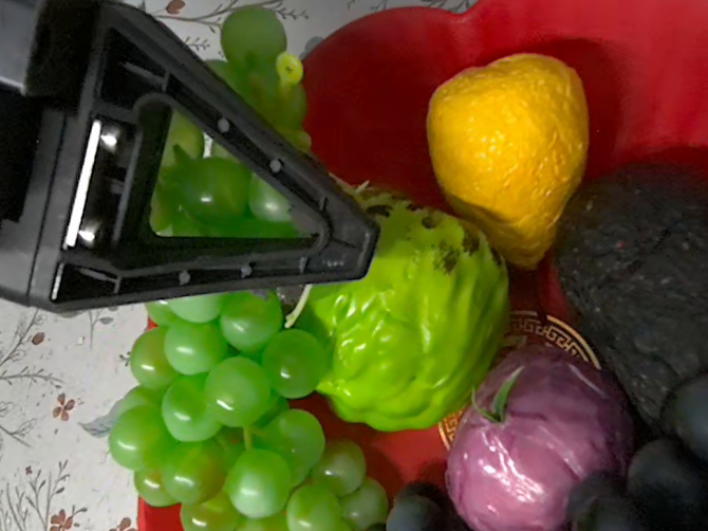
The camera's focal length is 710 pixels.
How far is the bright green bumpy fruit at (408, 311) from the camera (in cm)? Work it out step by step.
Physical size ≈ 6.5 cm
Edge pixels: (355, 421), (454, 218)
Apparent size = sqrt((454 - 355)^2 + (421 - 218)^2) = 226 px
Distance = focal length * physical size / apparent size = 710 * 6.5 / 226 = 20.4 cm
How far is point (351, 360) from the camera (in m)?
0.21
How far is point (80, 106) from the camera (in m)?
0.15
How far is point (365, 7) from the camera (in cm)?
31.5
